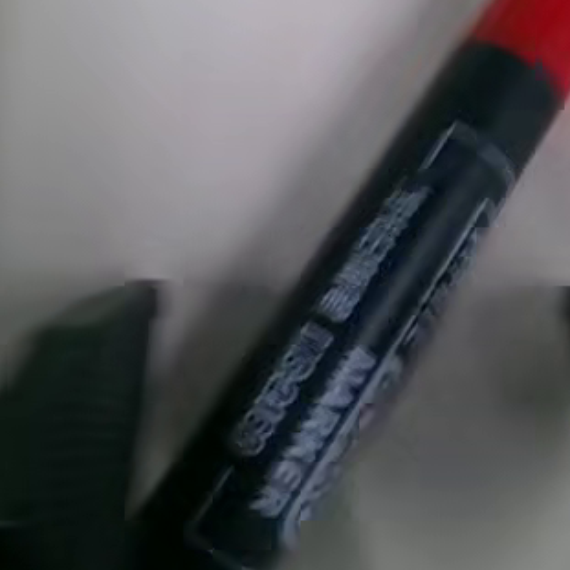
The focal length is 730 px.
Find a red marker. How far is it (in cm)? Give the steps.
Location: (323, 374)
Endpoints: (311, 262), (426, 338)
Apparent size = √((426 - 311)² + (338 - 262)²) = 138 px
Actual size ≈ 1.7 cm
Distance from the camera = focal length · actual size / apparent size = 730 · 1.7 / 138 = 9.0 cm
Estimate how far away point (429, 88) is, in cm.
9.9
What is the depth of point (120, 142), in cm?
10.7
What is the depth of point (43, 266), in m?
0.101
